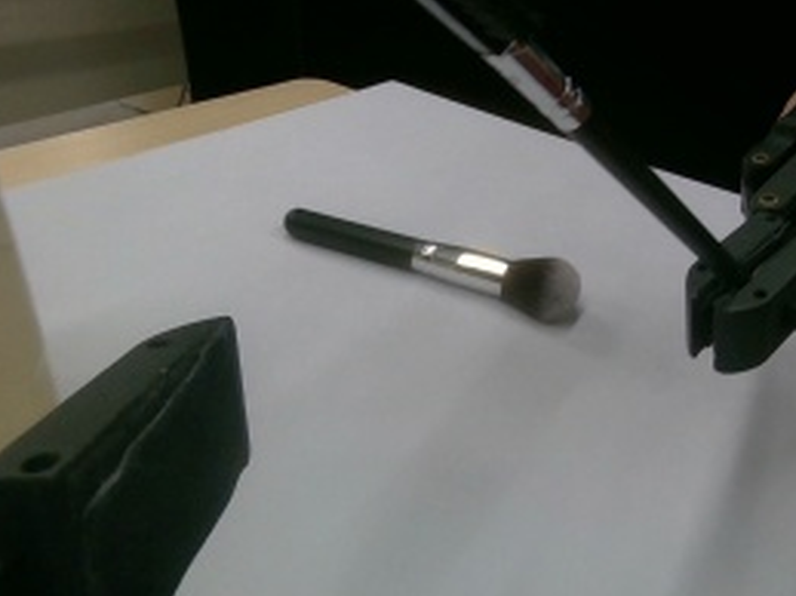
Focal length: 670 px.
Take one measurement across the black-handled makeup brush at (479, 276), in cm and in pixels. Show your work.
Real size ≈ 14.4 cm
Edge pixels: (316, 245), (575, 295)
Size in the image = √((575 - 316)² + (295 - 245)²) = 264 px
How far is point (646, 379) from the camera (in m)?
0.31
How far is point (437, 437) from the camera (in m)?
0.26
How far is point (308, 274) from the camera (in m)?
0.34
